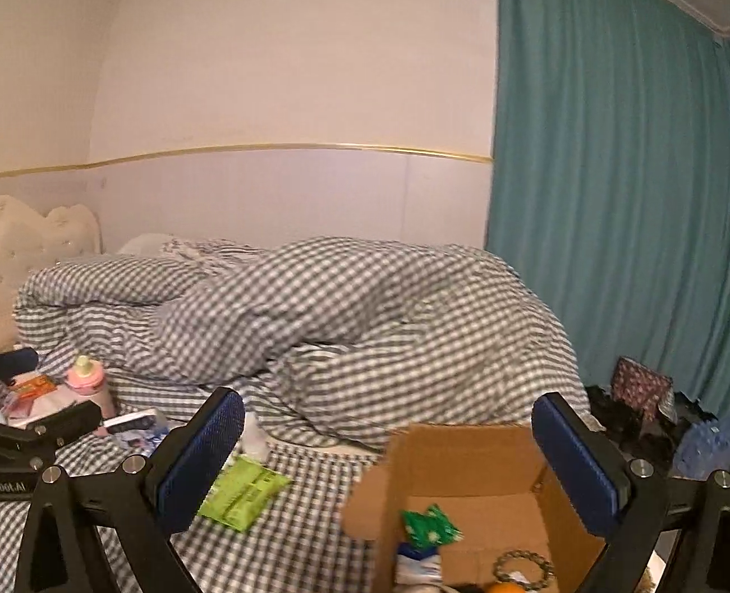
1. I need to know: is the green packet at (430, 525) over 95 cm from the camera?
no
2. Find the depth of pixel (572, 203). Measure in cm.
127.2 cm
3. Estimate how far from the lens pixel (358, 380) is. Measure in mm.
529 mm
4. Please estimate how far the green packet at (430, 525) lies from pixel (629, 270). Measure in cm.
160.6 cm
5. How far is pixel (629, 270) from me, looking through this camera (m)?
1.343 m
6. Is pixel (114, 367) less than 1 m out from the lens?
yes
